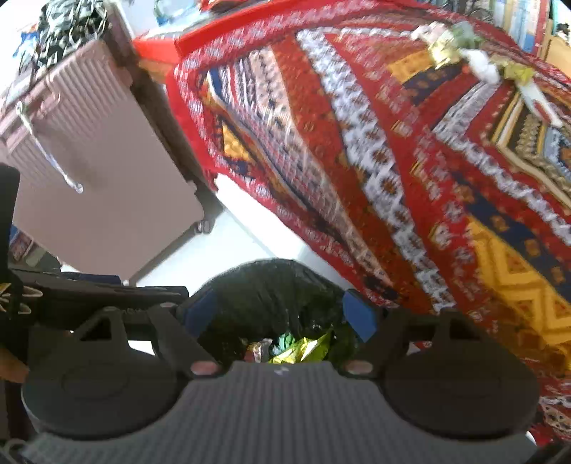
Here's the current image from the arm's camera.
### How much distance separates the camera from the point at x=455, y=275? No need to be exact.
168 mm.

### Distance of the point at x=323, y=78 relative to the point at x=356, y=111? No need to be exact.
69 mm.

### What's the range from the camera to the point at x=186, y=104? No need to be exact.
353 mm.

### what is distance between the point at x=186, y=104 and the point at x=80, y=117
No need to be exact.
344 mm.

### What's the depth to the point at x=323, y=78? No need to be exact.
247 mm.

